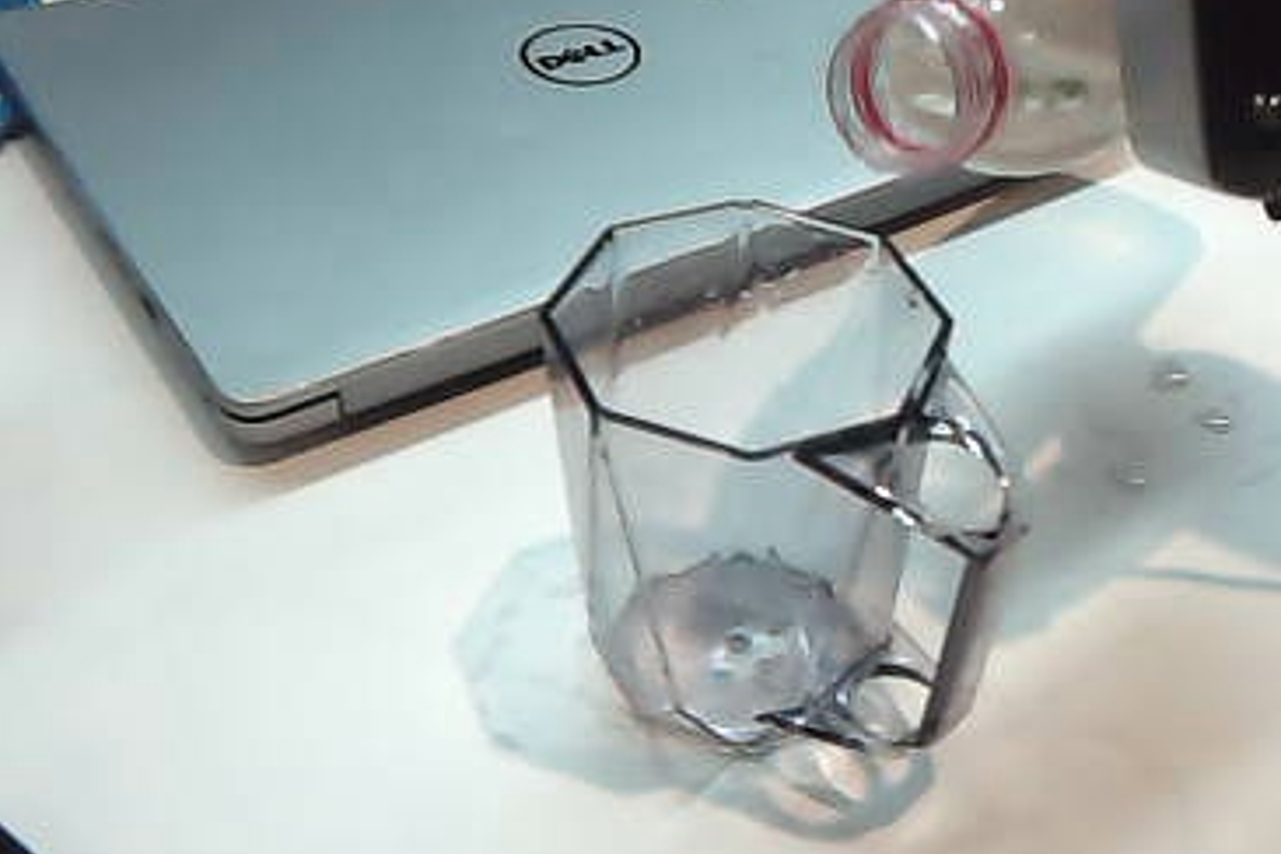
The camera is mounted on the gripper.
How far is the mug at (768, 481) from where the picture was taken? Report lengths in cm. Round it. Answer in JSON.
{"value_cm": 29}
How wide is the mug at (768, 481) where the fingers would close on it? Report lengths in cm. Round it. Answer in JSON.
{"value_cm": 9}
